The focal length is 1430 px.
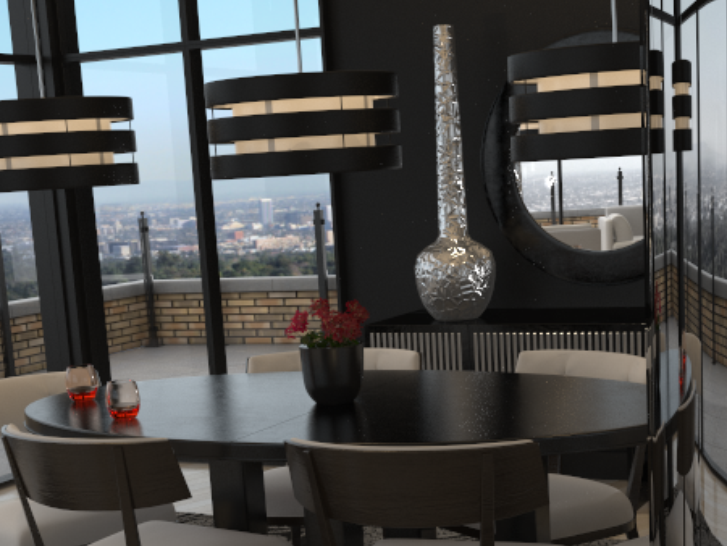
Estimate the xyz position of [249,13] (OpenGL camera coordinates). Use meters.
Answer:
(-0.53, 1.19, -6.87)

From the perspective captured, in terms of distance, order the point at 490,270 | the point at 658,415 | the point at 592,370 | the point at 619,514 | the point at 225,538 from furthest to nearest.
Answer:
1. the point at 490,270
2. the point at 592,370
3. the point at 619,514
4. the point at 225,538
5. the point at 658,415

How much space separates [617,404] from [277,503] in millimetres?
1271

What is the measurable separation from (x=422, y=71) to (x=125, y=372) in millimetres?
2222

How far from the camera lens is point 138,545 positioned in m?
3.56

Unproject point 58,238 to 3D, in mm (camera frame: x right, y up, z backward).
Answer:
(-1543, 169, -7325)

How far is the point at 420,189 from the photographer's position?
21.6ft

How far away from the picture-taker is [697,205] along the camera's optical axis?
0.36m

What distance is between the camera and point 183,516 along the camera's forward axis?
5.99 m

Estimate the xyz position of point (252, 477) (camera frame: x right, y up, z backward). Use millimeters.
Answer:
(-334, -614, -4263)

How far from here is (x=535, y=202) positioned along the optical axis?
20.7 feet

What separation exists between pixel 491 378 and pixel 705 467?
13.2 ft

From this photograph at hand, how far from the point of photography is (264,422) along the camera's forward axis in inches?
151

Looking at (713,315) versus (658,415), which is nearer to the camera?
(713,315)

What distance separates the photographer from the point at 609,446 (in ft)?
11.3

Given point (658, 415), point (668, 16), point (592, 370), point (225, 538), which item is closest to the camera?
point (668, 16)

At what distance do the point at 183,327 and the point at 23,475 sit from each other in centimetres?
348

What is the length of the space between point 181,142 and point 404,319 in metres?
1.59

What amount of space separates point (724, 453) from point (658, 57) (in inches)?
4.6

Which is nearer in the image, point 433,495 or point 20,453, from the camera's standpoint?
point 433,495

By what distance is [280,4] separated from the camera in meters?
6.79

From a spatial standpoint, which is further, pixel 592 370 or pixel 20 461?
pixel 592 370

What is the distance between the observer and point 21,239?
7156 millimetres
